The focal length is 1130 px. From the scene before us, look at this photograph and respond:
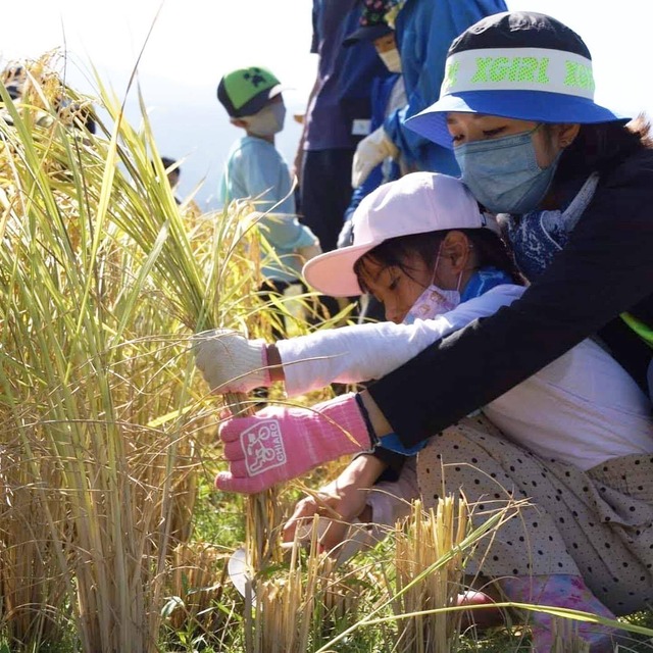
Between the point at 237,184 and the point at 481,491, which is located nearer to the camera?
the point at 481,491

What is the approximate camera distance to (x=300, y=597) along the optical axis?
165 cm

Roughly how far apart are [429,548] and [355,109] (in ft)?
8.49

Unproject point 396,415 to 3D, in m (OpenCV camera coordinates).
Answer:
(0.12, 0.15, 1.96)

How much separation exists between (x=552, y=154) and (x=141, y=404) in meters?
0.93

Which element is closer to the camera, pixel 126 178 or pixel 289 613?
pixel 289 613

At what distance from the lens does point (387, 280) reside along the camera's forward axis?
230cm

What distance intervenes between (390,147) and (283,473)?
1.66 meters

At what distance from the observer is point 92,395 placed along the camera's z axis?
161 centimetres

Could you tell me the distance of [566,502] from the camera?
2.06 m

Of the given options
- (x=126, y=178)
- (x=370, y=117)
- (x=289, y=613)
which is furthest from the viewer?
(x=370, y=117)

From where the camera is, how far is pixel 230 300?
265 cm

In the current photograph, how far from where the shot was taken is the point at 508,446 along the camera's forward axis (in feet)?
6.82

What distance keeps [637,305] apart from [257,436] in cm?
73

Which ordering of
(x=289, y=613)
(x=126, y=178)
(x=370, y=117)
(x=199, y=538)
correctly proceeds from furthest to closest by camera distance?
(x=370, y=117) > (x=199, y=538) > (x=126, y=178) > (x=289, y=613)

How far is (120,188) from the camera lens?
1942 millimetres

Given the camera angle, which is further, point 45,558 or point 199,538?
point 199,538

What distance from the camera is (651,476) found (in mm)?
2072

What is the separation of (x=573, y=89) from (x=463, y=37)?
0.79 ft

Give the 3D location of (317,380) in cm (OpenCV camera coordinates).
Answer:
(-2, 9, 200)

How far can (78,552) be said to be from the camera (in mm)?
1580

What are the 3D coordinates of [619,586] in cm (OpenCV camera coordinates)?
(53, 47, 205)

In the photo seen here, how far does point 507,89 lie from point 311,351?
24.5 inches
